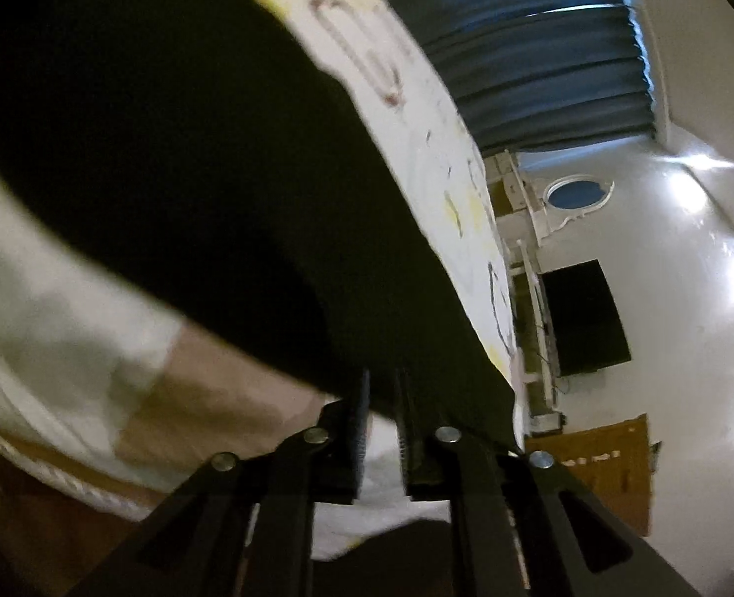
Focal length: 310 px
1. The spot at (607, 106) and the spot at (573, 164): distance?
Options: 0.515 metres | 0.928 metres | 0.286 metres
0.928 metres
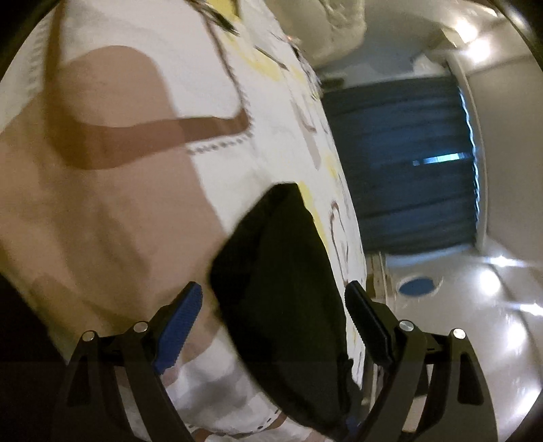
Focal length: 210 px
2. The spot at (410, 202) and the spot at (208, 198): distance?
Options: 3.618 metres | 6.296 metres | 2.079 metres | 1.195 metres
3.618 metres
